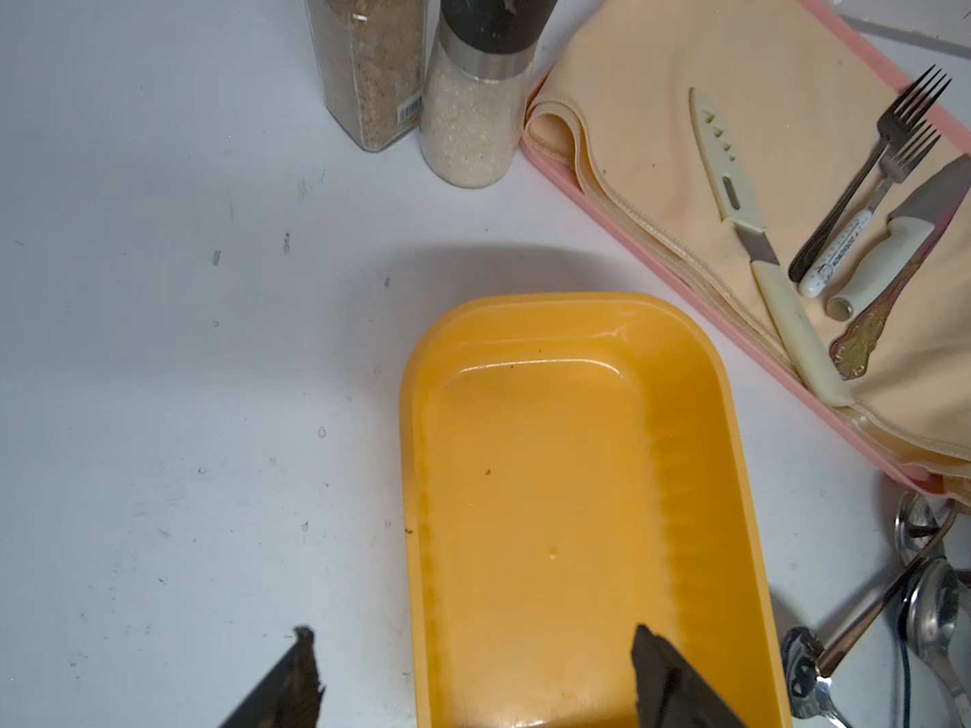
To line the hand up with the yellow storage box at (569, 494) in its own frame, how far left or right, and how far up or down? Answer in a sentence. To center the yellow storage box at (569, 494) on the tool axis, the gripper moves 56 mm to the right and 81 mm down.
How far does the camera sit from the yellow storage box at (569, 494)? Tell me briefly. Close to 269 mm.
